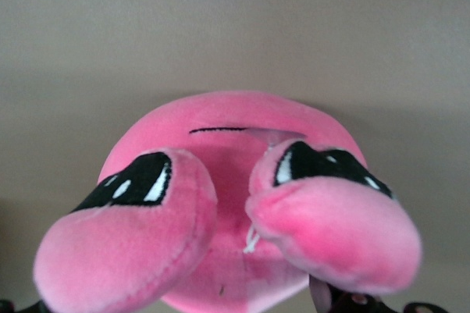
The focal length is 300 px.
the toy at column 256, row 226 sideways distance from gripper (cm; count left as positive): -1.6
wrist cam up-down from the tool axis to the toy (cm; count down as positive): -3.0
